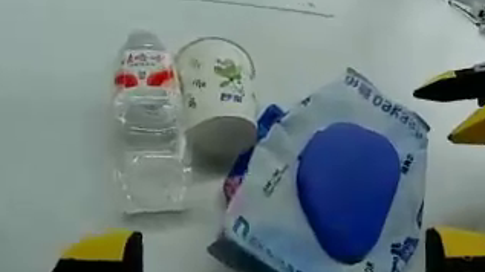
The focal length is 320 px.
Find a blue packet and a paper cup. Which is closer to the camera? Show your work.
Blue packet: at (332, 194), depth ≈ 18.9 cm
Paper cup: at (218, 92), depth ≈ 22.8 cm
Depths: 18.9 < 22.8
Answer: blue packet
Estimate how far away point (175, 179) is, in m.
0.191
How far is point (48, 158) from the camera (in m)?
0.189
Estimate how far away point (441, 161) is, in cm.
34.7
